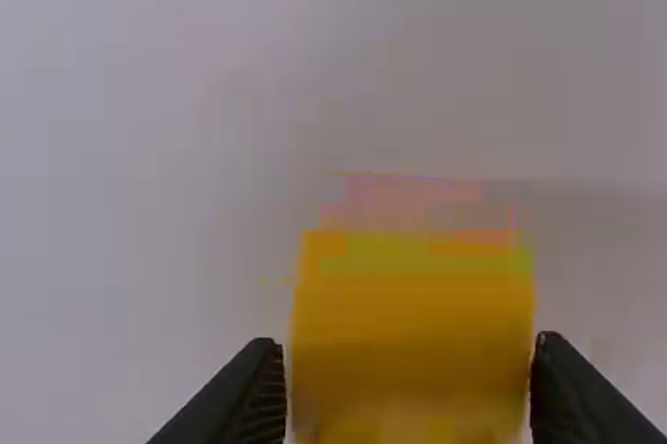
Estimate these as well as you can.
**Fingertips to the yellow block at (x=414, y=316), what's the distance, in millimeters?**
10 mm

